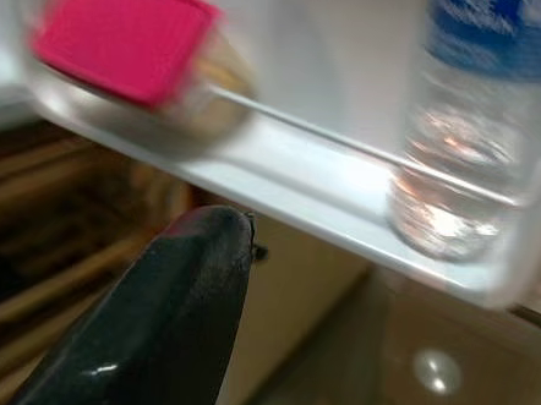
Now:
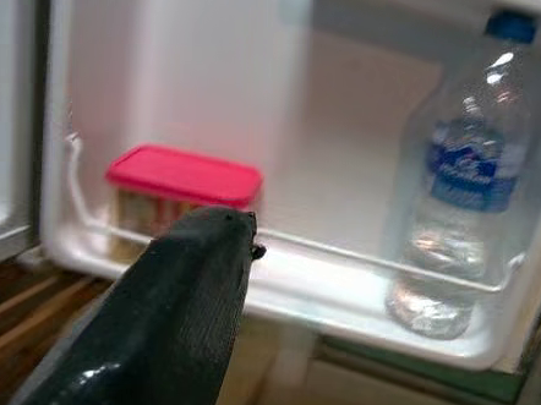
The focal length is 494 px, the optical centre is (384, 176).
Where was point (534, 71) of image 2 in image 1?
out of view
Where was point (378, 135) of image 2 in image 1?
out of view
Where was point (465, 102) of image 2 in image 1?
out of view
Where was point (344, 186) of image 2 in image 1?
[347, 48]
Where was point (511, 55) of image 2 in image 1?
out of view
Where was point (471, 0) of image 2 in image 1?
out of view
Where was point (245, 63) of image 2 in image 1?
out of view
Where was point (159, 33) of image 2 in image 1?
out of view
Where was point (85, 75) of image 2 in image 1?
out of view
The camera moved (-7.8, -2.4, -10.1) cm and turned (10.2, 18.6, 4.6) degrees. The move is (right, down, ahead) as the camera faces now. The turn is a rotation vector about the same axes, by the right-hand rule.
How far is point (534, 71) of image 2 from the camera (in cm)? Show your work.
Match in image 1: out of view, so can't triangulate
Depth by eye ≈ 28.7 cm
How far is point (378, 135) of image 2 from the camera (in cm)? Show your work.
Match in image 1: out of view, so can't triangulate
Depth by eye ≈ 33.6 cm
